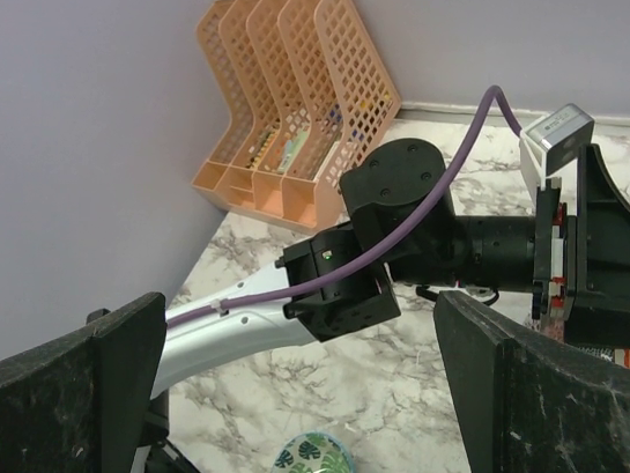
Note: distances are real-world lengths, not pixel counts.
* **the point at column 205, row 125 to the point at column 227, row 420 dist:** 23 in.
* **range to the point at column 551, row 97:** 27 in.
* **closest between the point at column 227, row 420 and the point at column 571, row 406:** The point at column 571, row 406.
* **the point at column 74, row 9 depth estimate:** 29 in.
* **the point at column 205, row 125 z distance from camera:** 37 in.
